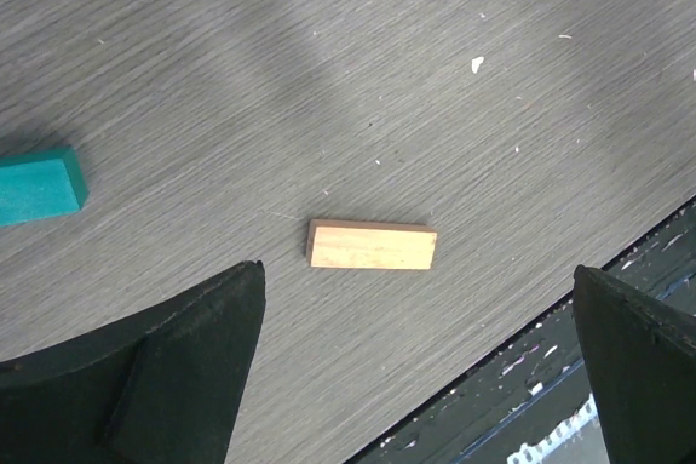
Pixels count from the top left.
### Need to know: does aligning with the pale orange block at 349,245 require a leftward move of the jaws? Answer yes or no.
yes

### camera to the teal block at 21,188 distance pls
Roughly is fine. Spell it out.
twenty-two centimetres

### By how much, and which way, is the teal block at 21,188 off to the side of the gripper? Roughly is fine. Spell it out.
left by seventeen centimetres

